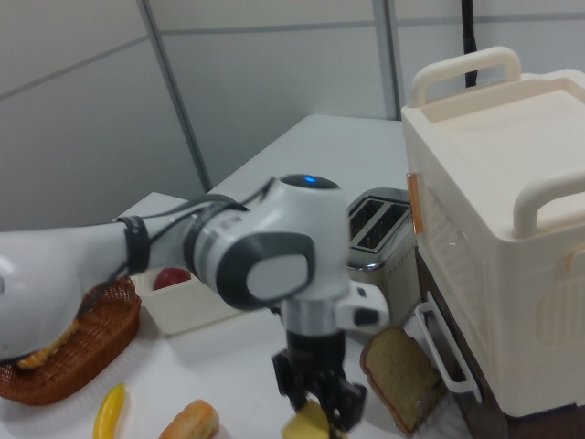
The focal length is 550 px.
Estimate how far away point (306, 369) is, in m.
0.67
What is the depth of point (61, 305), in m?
0.47
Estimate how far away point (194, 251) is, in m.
0.61
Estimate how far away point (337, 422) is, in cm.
69.7
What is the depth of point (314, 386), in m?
0.69
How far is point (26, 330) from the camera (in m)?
0.45
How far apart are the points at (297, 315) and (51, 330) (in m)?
0.27
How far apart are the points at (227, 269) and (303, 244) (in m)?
0.09
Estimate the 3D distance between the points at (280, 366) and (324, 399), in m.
0.08
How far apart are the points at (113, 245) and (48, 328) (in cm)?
14.0
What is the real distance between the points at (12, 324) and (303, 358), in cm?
33.5
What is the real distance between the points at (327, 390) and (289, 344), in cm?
7.8
